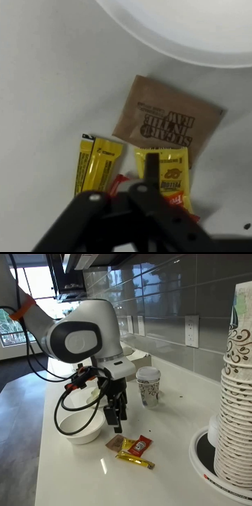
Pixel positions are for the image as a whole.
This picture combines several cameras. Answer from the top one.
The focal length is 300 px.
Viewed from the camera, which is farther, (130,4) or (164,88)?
(164,88)

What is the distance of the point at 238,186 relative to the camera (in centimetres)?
22.1

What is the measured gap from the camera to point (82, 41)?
0.196m

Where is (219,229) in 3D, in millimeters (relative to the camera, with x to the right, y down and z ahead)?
(77, 85, 237)

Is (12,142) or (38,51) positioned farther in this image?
(12,142)

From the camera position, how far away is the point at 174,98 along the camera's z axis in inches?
7.85

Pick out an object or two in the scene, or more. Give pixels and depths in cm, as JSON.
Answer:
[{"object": "square yellow sauce package", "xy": [177, 168], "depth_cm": 21.4}]

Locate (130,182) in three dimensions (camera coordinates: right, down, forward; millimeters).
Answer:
(4, 42, 223)

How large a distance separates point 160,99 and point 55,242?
0.129 metres

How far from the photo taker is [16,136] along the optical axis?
226 mm

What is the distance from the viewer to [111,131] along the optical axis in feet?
0.710

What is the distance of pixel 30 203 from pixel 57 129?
0.070 metres

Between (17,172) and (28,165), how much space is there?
1.1cm

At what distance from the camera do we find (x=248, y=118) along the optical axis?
20.2 centimetres

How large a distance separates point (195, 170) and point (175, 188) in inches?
0.79

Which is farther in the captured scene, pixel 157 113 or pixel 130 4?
pixel 157 113

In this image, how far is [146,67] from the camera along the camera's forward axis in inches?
7.76

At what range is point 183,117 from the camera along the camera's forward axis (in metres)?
0.203
